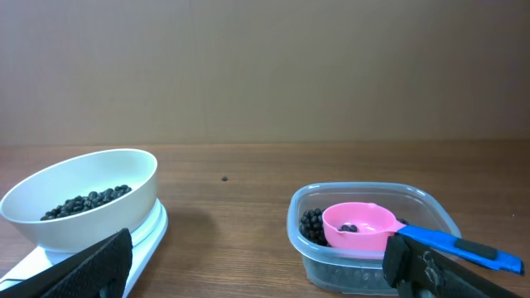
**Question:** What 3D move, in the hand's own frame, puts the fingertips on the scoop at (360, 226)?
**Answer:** It's 11.1 centimetres to the right, 13.7 centimetres down and 17.1 centimetres forward in the gripper's frame.

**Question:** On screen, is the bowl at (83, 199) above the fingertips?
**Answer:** Yes.

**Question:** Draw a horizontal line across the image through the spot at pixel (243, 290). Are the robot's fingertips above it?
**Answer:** Yes.

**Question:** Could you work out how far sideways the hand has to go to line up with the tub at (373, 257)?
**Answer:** It comes to 9.4 centimetres to the right.

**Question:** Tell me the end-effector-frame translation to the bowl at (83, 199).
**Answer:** Measured from the fingertips in gripper coordinates, the bowl at (83, 199) lies 24.7 centimetres to the left, 14.4 centimetres down and 23.0 centimetres forward.

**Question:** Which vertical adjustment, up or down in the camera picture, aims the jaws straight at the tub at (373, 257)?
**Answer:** Go down.

